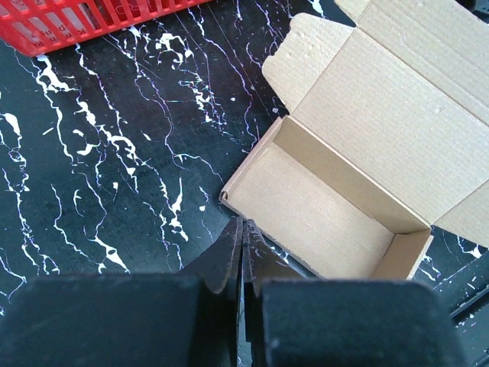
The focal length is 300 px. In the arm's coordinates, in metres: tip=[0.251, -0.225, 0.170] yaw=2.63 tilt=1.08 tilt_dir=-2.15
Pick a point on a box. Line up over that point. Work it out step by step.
Box: pixel (377, 157)
Spot straight below the gripper: (222, 237)
Error right in the picture ~ 0.136 m
Error up in the picture ~ 0.073 m
Picture right, in the arm's axes = (cos(yaw), sin(yaw)) = (cos(2.63), sin(2.63)) = (-0.872, 0.490)
Picture up, in the arm's axes = (-sin(yaw), cos(yaw)) = (-0.490, -0.872)
Move = error right * picture right + error up * picture up = 0.136 * (-0.872, 0.490) + 0.073 * (-0.490, -0.872) = (-0.154, 0.003) m
New position = tip + move = (0.251, -0.225) + (-0.154, 0.003) = (0.097, -0.222) m
Length of the move = sqrt((-0.154)**2 + 0.003**2) = 0.154 m
Lined up before moving (within 0.02 m)? 0.154 >= 0.02, so no
